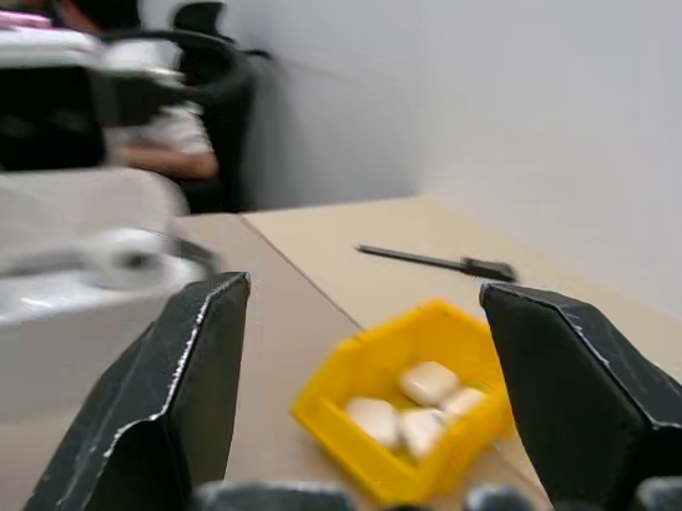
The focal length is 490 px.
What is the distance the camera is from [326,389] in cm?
36.6

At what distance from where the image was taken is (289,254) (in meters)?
0.677

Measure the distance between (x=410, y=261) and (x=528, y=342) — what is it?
62.4cm

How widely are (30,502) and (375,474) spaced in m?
0.304

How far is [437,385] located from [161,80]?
13.23 inches

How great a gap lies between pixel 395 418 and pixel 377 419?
0.017 meters

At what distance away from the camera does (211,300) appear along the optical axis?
2.99 inches

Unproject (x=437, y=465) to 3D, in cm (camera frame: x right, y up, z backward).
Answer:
(6.0, -13.1, -30.8)

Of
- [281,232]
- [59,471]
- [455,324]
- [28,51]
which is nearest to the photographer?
[59,471]

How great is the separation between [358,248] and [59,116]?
56.8 centimetres

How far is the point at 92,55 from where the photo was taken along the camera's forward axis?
0.167 m

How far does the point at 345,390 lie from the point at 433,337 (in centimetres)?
11.5

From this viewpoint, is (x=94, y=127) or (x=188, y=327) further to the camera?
(x=94, y=127)

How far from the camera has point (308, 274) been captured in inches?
24.89

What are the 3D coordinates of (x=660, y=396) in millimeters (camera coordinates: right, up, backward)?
(40, -18, -61)

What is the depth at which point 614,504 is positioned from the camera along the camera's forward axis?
0.064 m

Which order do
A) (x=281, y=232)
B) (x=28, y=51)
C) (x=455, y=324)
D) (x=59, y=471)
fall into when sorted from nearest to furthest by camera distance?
(x=59, y=471)
(x=28, y=51)
(x=455, y=324)
(x=281, y=232)

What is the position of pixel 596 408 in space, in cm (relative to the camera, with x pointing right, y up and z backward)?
(3.4, -2.0, -6.6)

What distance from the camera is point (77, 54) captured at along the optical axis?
163mm

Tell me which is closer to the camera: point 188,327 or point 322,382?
point 188,327

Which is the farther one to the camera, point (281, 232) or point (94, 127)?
point (281, 232)

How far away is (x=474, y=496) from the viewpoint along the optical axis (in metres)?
0.057

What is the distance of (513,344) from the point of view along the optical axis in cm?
9.1
